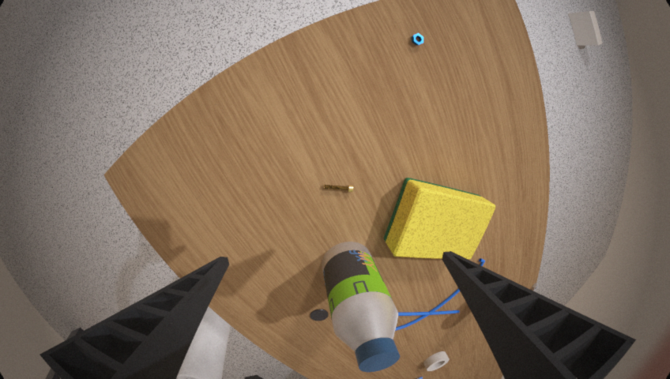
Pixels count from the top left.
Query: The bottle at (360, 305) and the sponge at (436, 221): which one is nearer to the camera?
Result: It looks like the bottle is nearer.
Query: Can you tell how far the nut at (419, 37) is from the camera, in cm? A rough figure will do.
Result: That's 17 centimeters.
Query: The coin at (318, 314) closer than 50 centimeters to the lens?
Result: yes
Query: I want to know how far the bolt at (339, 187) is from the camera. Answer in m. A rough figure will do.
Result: It's roughly 0.21 meters from the lens.
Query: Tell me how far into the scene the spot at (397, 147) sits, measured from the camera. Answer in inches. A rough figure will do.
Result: Approximately 8 inches.
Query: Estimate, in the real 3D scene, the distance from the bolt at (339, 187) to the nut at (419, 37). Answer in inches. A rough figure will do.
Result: I get 6 inches.
